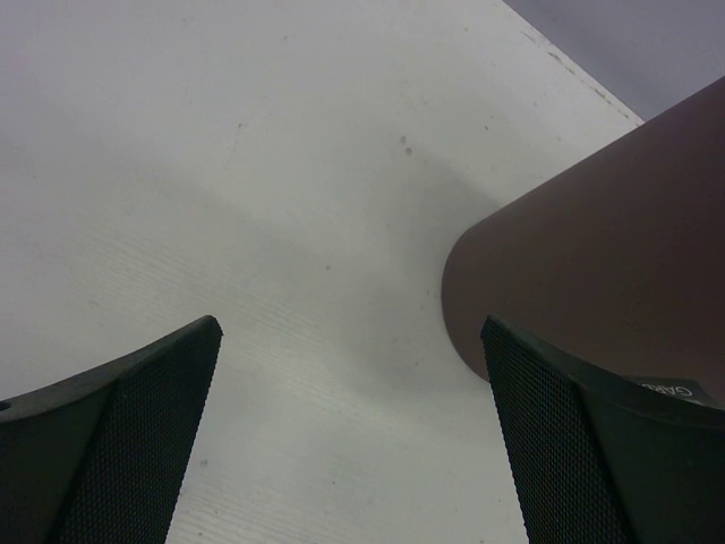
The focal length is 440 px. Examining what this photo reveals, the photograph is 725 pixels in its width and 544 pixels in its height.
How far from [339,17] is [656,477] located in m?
0.413

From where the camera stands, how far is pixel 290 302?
310mm

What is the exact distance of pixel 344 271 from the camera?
1.088ft

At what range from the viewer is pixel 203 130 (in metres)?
0.309

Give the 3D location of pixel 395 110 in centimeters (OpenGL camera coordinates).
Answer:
(2.3, 14.3, -38.1)

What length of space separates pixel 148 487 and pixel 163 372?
0.029m

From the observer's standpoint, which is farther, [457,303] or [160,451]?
[457,303]

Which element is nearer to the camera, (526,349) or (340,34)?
(526,349)

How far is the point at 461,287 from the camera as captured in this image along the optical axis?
33.7cm

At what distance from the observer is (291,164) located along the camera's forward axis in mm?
331

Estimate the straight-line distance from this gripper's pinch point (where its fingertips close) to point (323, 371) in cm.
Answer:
16.8

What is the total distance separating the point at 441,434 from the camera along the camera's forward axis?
1.105 ft

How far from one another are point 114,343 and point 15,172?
0.117 metres

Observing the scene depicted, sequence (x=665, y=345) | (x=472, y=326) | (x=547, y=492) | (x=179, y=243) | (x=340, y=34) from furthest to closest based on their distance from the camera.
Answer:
(x=340, y=34) → (x=472, y=326) → (x=179, y=243) → (x=665, y=345) → (x=547, y=492)

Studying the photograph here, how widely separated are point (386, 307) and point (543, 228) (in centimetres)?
13.0

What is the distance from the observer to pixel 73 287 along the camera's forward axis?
258 millimetres

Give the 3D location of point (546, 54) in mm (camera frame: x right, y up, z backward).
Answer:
(196, 245, -485)

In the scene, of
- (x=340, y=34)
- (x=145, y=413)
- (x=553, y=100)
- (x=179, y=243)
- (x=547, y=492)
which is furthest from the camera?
(x=553, y=100)

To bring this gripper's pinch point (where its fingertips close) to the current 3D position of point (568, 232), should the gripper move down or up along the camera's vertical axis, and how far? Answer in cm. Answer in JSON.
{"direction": "up", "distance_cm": 4.8}

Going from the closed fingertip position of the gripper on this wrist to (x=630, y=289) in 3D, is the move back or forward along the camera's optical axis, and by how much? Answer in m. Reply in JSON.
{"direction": "forward", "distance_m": 0.058}

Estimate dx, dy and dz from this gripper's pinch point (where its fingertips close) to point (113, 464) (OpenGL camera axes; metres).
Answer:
(-0.049, -0.018, 0.050)

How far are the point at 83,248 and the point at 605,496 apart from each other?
0.293 m

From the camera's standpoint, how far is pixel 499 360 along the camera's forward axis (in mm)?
122

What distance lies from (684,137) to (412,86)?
252mm

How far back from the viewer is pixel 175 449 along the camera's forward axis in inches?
4.88

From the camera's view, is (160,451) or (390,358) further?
(390,358)

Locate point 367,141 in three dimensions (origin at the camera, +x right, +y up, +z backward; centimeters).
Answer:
(-0.2, 11.1, -36.3)
